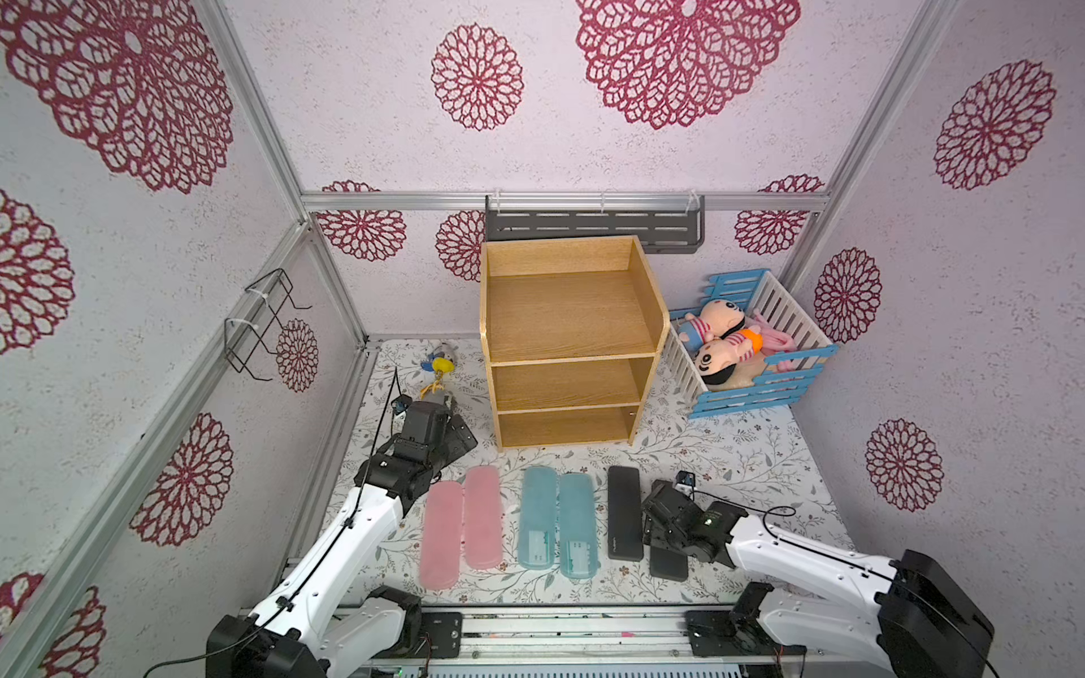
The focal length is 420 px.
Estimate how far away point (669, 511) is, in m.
0.665
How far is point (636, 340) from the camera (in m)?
0.782
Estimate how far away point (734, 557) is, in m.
0.581
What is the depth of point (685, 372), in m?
1.069
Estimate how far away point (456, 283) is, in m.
1.147
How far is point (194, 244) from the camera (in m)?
0.680
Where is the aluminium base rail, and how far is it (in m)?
(629, 639), 0.760 m
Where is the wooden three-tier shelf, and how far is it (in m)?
(574, 333), 0.805 m
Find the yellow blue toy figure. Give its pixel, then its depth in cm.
(436, 361), 113.1 cm
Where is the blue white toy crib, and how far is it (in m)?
(748, 343), 0.997 m
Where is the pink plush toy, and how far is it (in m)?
(774, 340), 1.052 m
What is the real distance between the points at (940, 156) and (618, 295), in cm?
58.0
